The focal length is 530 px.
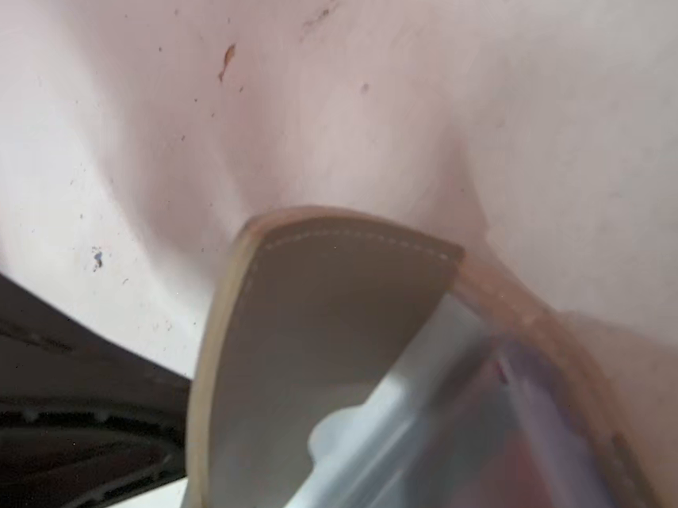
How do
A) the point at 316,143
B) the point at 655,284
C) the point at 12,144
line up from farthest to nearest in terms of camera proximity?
the point at 12,144
the point at 316,143
the point at 655,284

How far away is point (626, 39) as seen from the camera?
3.77 inches

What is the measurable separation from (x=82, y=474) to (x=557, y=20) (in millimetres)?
133

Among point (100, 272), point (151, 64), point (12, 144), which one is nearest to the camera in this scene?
point (151, 64)

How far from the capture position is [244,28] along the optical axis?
0.484 feet

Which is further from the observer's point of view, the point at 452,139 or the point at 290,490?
the point at 290,490

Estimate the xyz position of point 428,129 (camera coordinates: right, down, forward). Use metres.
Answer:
(0.017, -0.024, 0.117)

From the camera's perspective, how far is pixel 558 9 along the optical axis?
0.101 metres

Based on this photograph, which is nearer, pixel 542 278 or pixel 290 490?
pixel 542 278

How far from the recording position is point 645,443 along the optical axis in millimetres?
100

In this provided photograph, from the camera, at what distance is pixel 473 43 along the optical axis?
0.110 metres

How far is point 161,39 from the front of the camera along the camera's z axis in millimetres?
173

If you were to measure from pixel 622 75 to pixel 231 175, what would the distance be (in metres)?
0.098

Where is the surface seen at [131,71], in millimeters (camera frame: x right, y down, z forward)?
(-78, -64, 186)

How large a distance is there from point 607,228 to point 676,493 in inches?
1.58

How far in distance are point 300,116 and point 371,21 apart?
0.028 m

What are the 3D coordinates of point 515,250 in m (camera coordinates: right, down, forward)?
(0.031, -0.001, 0.109)

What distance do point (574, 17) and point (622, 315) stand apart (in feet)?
0.154

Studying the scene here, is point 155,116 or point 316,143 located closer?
point 316,143

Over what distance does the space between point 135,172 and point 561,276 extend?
147 millimetres

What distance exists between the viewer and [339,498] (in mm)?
139

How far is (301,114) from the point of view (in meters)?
0.137

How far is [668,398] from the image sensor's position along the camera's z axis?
0.320 ft
